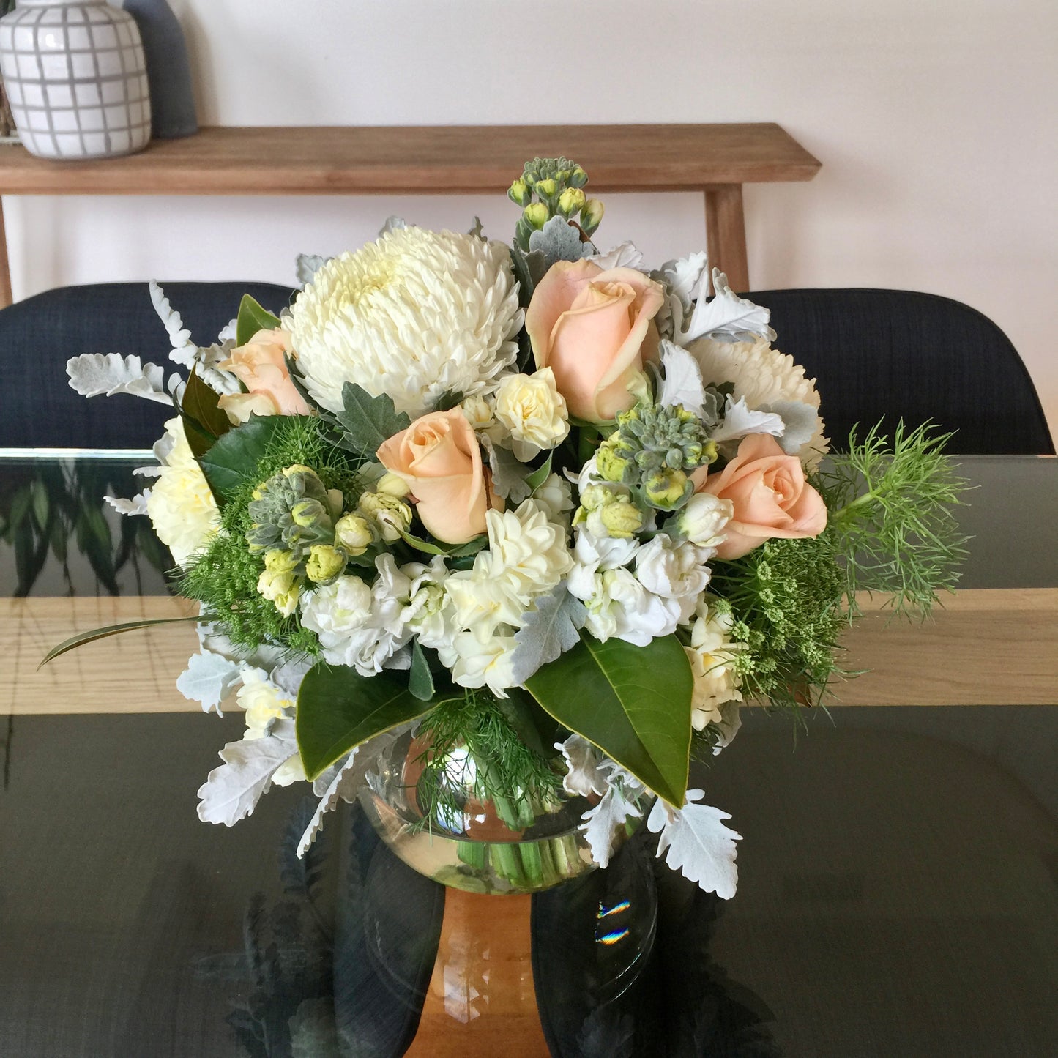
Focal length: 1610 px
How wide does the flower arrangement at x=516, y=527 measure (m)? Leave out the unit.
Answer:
0.352
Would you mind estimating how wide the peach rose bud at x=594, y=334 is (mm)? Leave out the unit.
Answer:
52
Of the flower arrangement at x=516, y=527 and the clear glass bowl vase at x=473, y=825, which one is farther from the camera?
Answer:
clear glass bowl vase
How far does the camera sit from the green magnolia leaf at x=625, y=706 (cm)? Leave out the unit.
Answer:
65.7
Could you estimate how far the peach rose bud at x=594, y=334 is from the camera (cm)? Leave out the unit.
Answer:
65.3
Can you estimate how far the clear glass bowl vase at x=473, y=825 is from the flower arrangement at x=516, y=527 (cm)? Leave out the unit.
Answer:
20.1
